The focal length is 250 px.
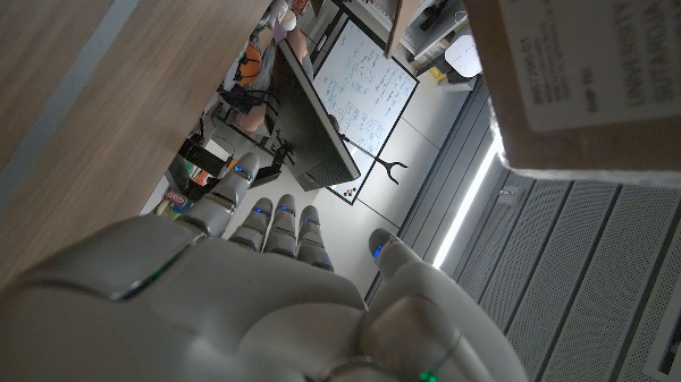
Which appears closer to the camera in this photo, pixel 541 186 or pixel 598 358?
pixel 598 358

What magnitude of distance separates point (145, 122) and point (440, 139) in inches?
106.15

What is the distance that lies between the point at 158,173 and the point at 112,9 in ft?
0.874

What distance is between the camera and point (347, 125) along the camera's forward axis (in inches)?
82.12

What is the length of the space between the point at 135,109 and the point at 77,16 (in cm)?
11.1

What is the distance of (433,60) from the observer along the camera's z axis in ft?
7.621

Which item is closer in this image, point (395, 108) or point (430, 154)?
point (395, 108)

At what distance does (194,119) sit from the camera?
40.1cm

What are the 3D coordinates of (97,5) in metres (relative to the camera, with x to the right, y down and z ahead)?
(-0.152, -0.107, 0.153)

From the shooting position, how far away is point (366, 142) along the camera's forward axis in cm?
214.1

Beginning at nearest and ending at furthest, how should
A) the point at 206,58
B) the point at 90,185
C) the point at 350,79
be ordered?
the point at 90,185, the point at 206,58, the point at 350,79

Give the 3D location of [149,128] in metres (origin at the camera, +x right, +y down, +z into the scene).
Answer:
(-0.224, -0.067, 0.288)

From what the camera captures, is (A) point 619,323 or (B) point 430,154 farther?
(B) point 430,154

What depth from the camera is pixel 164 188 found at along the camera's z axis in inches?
32.97

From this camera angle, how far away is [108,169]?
0.830 feet

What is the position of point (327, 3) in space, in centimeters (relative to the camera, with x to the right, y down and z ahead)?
(-10.7, -138.2, 202.4)

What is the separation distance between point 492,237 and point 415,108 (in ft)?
4.512

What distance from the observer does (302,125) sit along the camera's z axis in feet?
2.394

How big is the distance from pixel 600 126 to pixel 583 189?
175.5 cm

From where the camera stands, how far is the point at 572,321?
1138 mm

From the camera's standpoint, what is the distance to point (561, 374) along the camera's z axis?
1082mm

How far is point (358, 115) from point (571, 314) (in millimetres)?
1701

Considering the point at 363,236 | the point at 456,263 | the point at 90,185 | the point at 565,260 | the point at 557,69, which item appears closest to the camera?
the point at 557,69
